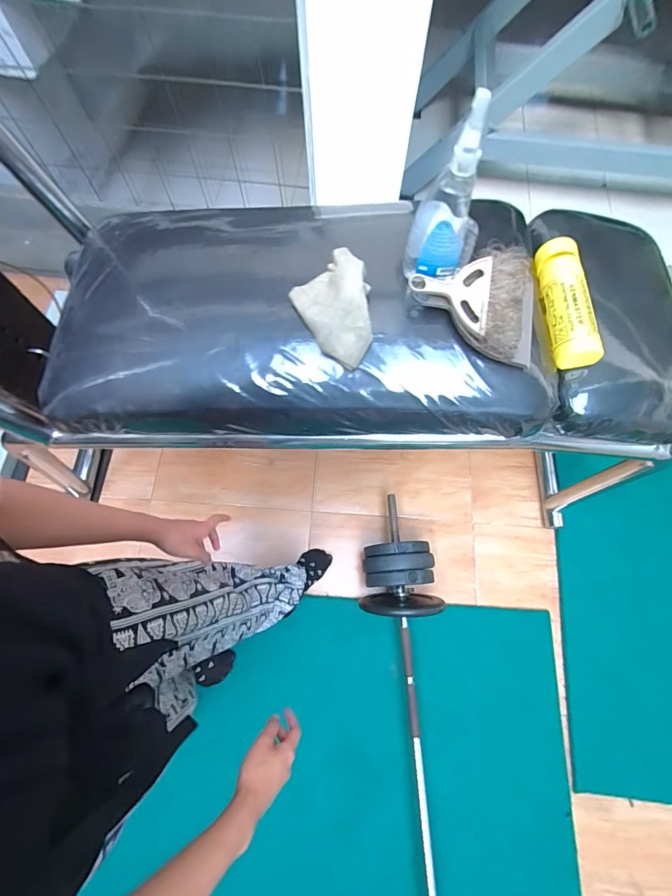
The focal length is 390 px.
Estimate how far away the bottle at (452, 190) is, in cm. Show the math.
Opposite edges: (479, 88), (431, 277)
Actual size: about 26.2 cm
Apparent size = sqrt((479 - 431)^2 + (277 - 88)^2) = 195 px
Distance from the camera = focal length * actual size / apparent size = 390 * 26.2 / 195 = 52.4 cm
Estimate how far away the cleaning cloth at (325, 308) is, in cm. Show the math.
Opposite edges: (293, 288), (361, 362)
Actual size: about 15.4 cm
Apparent size = sqrt((361 - 293)^2 + (362 - 288)^2) = 100 px
Distance from the camera = focal length * actual size / apparent size = 390 * 15.4 / 100 = 60.1 cm
